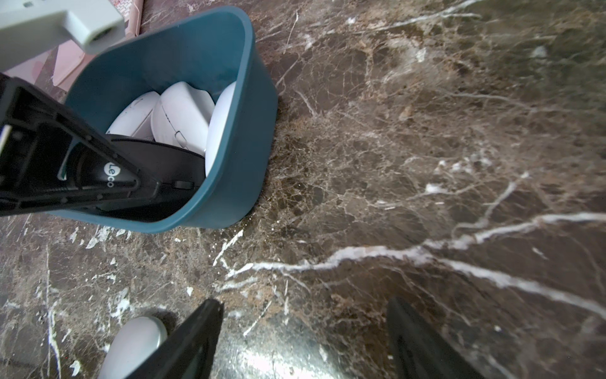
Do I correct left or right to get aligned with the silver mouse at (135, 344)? left
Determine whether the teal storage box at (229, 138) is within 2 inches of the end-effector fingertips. no
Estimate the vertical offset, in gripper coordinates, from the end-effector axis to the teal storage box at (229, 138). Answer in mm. 58 millimeters up
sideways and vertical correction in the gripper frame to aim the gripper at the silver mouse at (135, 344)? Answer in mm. 130 millimeters left, 87 millimeters down
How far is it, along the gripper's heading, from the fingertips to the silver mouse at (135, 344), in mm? approximately 34 millimeters
